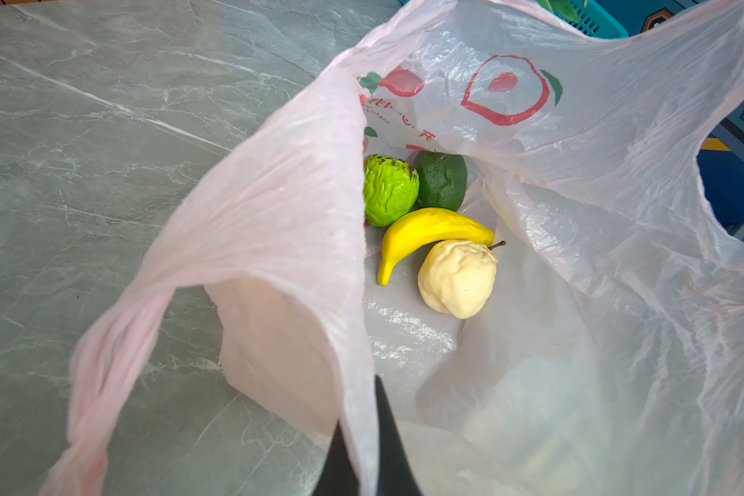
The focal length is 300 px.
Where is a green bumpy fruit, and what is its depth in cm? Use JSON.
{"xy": [390, 175], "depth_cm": 30.0}
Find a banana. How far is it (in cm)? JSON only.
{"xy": [429, 224], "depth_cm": 30.6}
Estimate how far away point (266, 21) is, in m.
0.477
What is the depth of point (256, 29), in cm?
46.4
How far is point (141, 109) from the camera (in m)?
0.361
